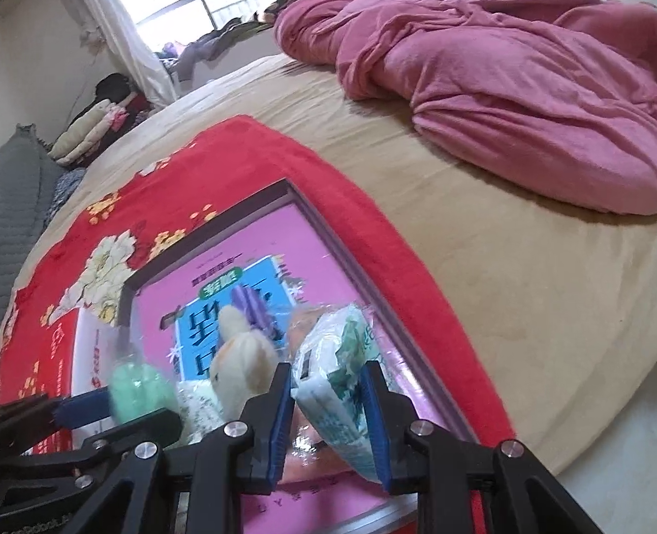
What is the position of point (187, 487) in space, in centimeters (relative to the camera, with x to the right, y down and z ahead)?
(-3.8, 5.8, 5.8)

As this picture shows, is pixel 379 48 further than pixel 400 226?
Yes

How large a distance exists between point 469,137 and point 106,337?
0.414m

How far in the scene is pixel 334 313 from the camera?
0.442 feet

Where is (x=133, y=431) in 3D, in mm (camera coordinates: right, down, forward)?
(-88, 72, 99)

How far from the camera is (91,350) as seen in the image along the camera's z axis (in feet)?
0.655

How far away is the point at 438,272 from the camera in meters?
0.224

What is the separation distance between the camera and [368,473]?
0.112 m

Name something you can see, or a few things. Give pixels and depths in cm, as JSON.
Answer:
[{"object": "bed", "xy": [529, 269], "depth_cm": 20.2}, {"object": "mint green wrapped toy", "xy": [140, 387], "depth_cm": 13.2}, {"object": "pink book", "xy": [254, 264], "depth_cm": 28.1}, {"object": "shallow box", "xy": [347, 254], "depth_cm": 21.3}, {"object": "cream plush toy", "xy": [240, 360], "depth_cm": 12.9}, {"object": "red floral blanket", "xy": [214, 156], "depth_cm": 50.7}]

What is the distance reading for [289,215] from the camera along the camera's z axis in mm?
309

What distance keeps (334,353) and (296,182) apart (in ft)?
0.910

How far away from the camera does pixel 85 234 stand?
0.516 m

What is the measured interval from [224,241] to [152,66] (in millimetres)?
2477

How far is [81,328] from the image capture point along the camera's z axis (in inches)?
7.92

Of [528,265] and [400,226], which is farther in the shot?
[400,226]

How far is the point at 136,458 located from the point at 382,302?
0.156 metres

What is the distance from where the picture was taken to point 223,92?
1.025m

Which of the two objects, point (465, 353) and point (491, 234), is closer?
point (465, 353)
